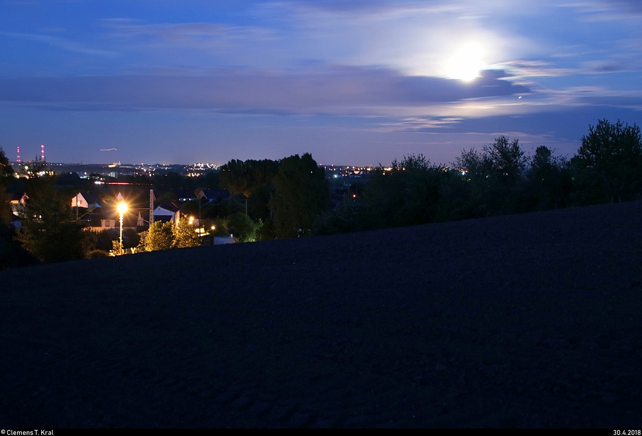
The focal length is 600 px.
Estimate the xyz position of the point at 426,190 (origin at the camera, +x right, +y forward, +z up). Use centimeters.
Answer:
(632, 3578, 165)

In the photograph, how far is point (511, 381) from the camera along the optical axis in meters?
6.40

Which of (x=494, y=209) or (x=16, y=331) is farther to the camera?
(x=494, y=209)

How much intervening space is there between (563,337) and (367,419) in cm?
352

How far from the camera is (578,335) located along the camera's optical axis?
26.0 ft

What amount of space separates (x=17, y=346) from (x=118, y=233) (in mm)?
57049

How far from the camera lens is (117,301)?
13.6m

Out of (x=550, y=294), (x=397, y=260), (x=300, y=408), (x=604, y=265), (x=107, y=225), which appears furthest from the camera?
(x=107, y=225)

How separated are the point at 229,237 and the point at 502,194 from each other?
23689mm

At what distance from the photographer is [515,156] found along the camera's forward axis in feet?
123

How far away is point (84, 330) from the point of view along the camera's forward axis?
10680 mm

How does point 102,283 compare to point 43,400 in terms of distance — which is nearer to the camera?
point 43,400

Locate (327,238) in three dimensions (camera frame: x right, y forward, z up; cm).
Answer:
(27, 2403, -81)

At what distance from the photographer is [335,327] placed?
9477mm

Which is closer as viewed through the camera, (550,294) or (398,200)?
(550,294)

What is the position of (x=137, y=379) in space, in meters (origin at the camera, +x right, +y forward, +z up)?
(-2.31, 7.50, -2.02)

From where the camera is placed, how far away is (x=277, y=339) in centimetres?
895

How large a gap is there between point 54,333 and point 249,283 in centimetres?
496

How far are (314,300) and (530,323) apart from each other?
4.46 metres

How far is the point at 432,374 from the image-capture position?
6836 millimetres

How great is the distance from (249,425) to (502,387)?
264 cm

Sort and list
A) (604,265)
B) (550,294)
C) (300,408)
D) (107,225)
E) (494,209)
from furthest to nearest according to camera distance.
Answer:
(107,225) → (494,209) → (604,265) → (550,294) → (300,408)

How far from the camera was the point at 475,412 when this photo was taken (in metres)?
5.61
